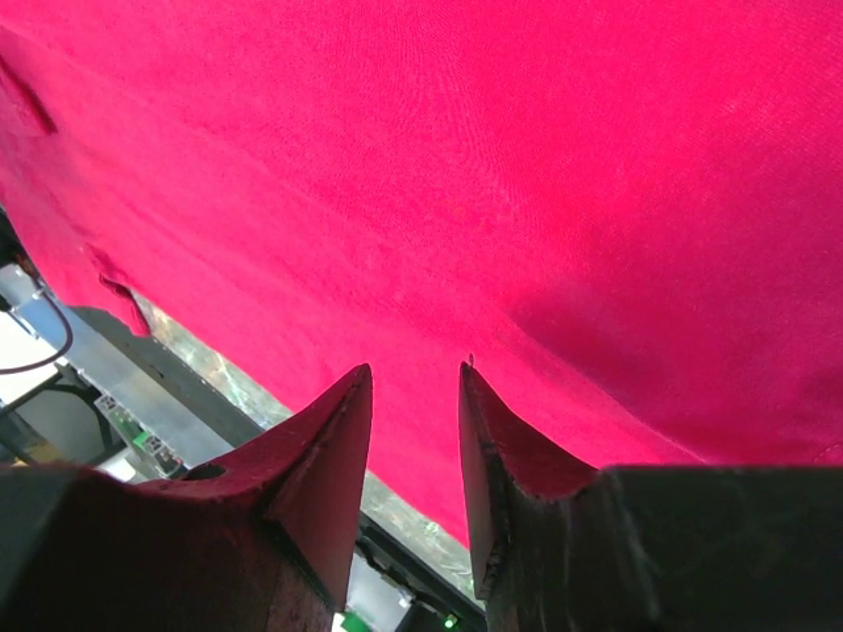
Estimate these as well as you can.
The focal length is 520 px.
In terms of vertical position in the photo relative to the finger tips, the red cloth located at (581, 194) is further up.
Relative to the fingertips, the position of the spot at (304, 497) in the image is lower.
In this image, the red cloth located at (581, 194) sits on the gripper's right.
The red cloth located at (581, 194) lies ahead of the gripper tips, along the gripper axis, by 0.022 meters.
